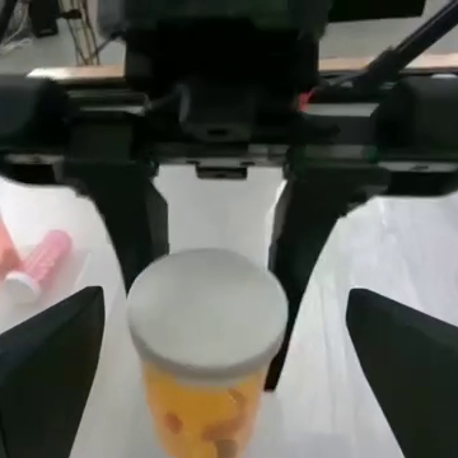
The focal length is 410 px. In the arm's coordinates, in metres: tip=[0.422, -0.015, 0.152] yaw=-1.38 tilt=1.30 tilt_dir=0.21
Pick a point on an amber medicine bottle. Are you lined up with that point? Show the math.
Amber medicine bottle: pixel (205, 381)
Going straight down, the gripper lands at: (228, 307)
Gap right in the image ~ -0.007 m
Gap up in the image ~ -0.017 m
Image right, in the arm's axes = (cos(yaw), sin(yaw)) = (cos(-1.38), sin(-1.38)) = (0.190, -0.982)
Image up, in the arm's axes = (-sin(yaw), cos(yaw)) = (0.982, 0.190)
Move = gap right * image right + gap up * image up = -0.007 * (0.190, -0.982) + (-0.017) * (0.982, 0.190) = (-0.018, 0.004) m
New position = tip + move = (0.422, -0.015) + (-0.018, 0.004) = (0.404, -0.011) m
Distance to move = sqrt((-0.018)**2 + 0.004**2) = 0.018 m
Lined up (within 0.02 m)? 0.018 < 0.02, so yes
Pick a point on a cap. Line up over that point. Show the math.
Cap: pixel (208, 317)
Going straight down, the gripper lands at: (228, 307)
Gap right in the image ~ -0.006 m
Gap up in the image ~ -0.003 m
Image right, in the arm's axes = (cos(yaw), sin(yaw)) = (cos(-1.38), sin(-1.38)) = (0.190, -0.982)
Image up, in the arm's axes = (-sin(yaw), cos(yaw)) = (0.982, 0.190)
Move = gap right * image right + gap up * image up = -0.006 * (0.190, -0.982) + (-0.003) * (0.982, 0.190) = (-0.004, 0.005) m
New position = tip + move = (0.422, -0.015) + (-0.004, 0.005) = (0.418, -0.010) m
Distance to move = sqrt((-0.004)**2 + 0.005**2) = 0.006 m
Lined up already (within 0.02 m)? 0.006 < 0.02, so yes
